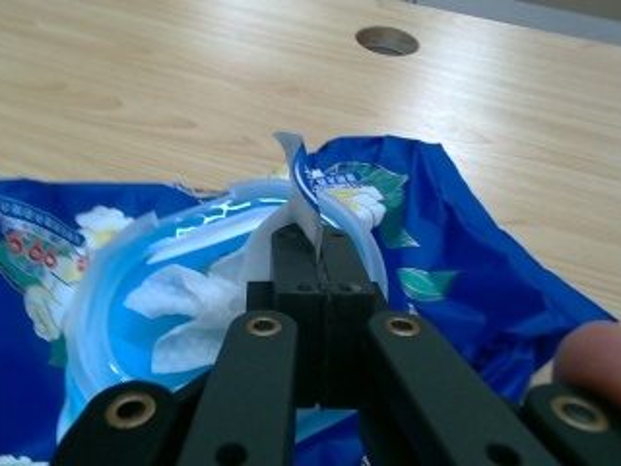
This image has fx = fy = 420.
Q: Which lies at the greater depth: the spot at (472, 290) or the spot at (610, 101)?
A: The spot at (610, 101)
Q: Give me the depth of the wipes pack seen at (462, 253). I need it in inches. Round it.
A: 7 inches
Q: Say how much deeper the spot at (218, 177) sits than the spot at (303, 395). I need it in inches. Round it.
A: 5 inches
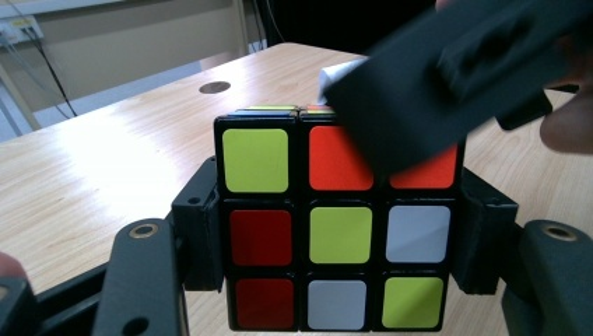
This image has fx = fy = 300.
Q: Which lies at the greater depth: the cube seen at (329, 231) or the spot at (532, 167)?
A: The spot at (532, 167)
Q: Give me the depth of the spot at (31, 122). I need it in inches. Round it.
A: 50 inches
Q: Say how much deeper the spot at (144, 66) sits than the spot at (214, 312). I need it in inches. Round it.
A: 54 inches
